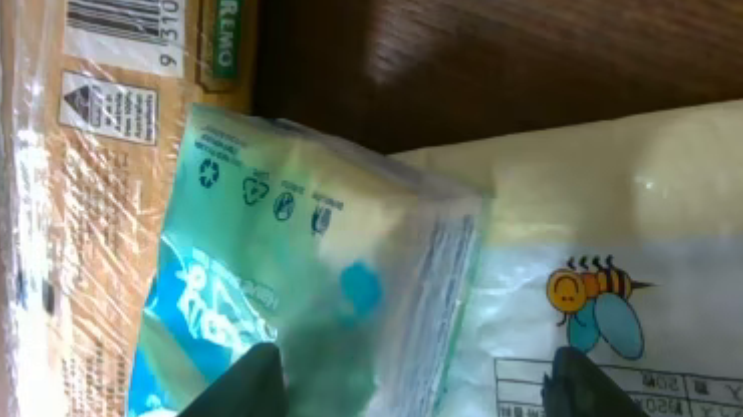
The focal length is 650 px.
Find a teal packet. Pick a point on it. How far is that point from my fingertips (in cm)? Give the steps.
Where the fingertips would meet: at (410, 378), depth ≈ 9.5 cm
Teal packet: at (280, 323), depth ≈ 9.2 cm
Ahead = object depth - fingertip depth = 9.2 - 9.5 = -0.3 cm
Right of the fingertips ≈ -1.8 cm
Down from the fingertips ≈ -0.9 cm
Distance = sqrt(ahead^2 + right^2 + down^2) = sqrt((-0.3)^2 + (-1.8)^2 + (-0.9)^2) = 2.0 cm
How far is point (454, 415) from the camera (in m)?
0.112
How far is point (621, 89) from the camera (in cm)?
10.5
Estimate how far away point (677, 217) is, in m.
0.091
